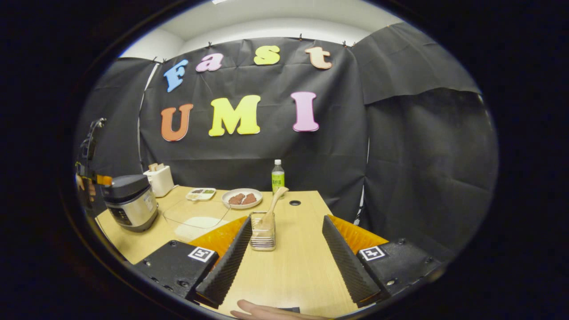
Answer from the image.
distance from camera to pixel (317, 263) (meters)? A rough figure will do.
about 0.27 m
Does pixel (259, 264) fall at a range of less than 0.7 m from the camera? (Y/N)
Y
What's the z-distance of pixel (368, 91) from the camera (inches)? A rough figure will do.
about 29 in
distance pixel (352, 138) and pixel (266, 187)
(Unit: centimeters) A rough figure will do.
about 69 cm
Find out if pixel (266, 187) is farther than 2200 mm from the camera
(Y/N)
N
